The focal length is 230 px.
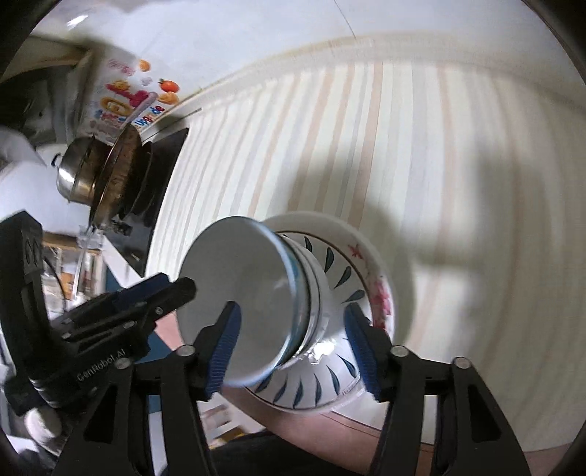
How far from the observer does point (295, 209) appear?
264 millimetres

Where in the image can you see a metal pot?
(77,176)

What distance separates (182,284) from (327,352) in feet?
0.45

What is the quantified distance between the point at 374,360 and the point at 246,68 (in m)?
0.47

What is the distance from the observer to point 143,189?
0.46m

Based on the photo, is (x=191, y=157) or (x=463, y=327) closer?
(x=463, y=327)

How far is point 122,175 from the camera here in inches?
15.09

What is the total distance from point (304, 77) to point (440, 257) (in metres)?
0.34

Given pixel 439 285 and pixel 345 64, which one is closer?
pixel 439 285

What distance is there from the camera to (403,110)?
0.21 metres

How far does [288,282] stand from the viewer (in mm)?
119

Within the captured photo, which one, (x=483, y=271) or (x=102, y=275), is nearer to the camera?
(x=483, y=271)

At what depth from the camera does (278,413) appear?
0.758 feet

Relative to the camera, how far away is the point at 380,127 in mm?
222

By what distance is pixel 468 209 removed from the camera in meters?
0.16

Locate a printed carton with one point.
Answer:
[125,95]

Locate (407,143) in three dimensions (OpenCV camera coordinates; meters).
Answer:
(0.125, -0.115, 0.203)

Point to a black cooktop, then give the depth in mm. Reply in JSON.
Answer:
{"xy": [161, 176], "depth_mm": 490}

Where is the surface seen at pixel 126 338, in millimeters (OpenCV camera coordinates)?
(-93, 50, 94)

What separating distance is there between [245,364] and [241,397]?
0.20m
